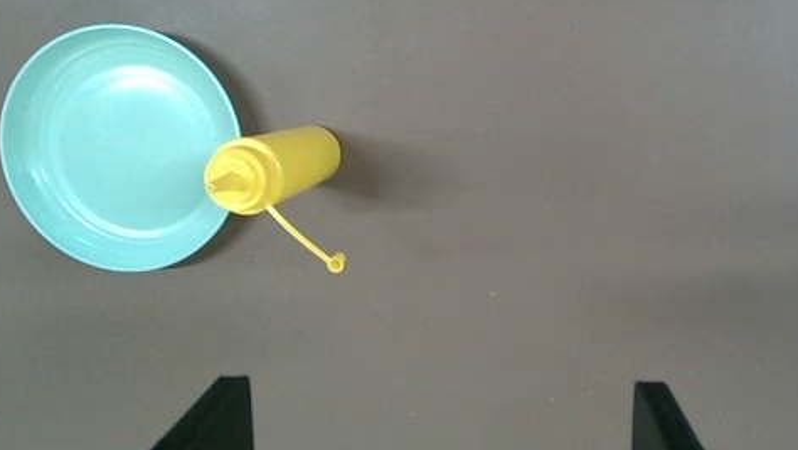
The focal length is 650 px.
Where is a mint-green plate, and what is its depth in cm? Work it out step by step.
Location: (113, 120)
Opposite edges: (99, 266), (134, 28)
Apparent size = √((134 − 99)² + (266 − 28)²) = 241 px
Real size ≈ 19.7 cm
Distance = focal length × real size ÷ apparent size = 650 × 19.7 ÷ 241 = 53.1 cm
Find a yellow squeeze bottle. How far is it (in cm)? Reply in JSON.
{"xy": [253, 172], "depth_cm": 38.5}
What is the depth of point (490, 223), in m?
0.53
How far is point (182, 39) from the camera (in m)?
0.53
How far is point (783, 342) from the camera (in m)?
0.53
